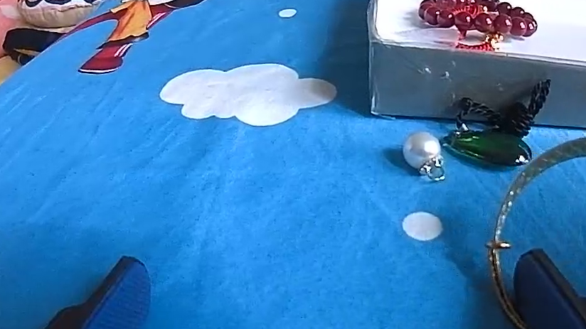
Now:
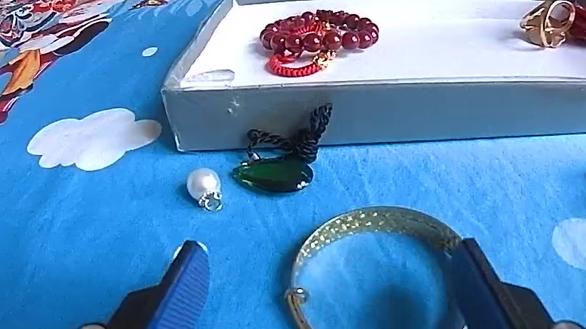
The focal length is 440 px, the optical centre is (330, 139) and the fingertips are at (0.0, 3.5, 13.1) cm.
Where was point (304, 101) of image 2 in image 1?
[526, 75]
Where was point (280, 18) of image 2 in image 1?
out of view
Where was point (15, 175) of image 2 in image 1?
[148, 124]
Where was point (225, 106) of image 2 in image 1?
[441, 69]
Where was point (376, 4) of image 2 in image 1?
out of view
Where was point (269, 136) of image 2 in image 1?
[480, 106]
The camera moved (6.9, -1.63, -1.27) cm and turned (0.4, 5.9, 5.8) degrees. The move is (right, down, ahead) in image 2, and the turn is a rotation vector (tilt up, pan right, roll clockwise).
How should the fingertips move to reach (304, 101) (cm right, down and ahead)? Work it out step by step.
Match in image 1: (526, 75)
Lens distortion: too large to triangulate
Depth ~ 18.5 cm
Right of the camera = (x - centre x) * depth / focal length = (304 - 330) * 18.5 / 440 = -1.1 cm
Down from the camera = (y - centre y) * depth / focal length = (101 - 139) * 18.5 / 440 = -1.6 cm
Offset = (right, down, depth) - fingertips = (-1.1, -1.6, 18.5) - (0.0, 3.5, 13.1) = (-1.1, -5.1, 5.4) cm
If I closed now, would that point be between the fingertips? no
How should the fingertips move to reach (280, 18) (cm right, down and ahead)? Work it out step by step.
Match in image 1: out of view, so can't triangulate
Depth ~ 32.0 cm
Right of the camera ~ -3.8 cm
Down from the camera ~ -9.1 cm
Offset = (right, down, depth) - fingertips = (-3.8, -9.1, 32.0) - (0.0, 3.5, 13.1) = (-3.8, -12.6, 18.9) cm
If I closed now, would that point be between the fingertips? no
